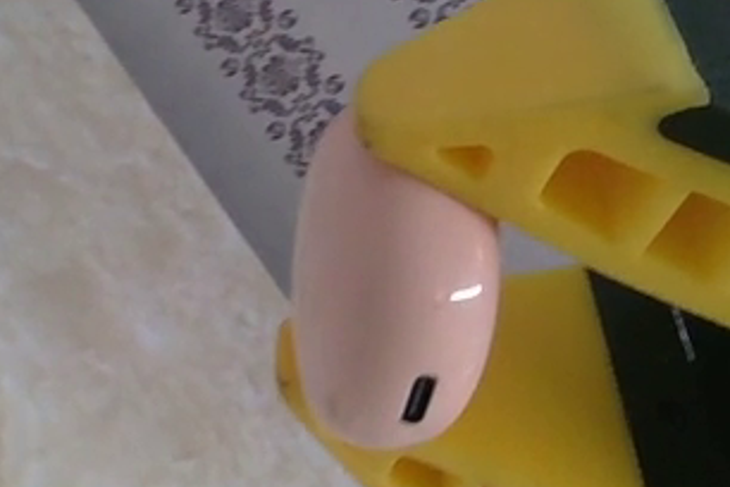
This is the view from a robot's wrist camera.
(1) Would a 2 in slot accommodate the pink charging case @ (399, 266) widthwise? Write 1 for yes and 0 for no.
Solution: 1
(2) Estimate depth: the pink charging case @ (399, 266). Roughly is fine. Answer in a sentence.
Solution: The pink charging case @ (399, 266) sits about 4 in away.
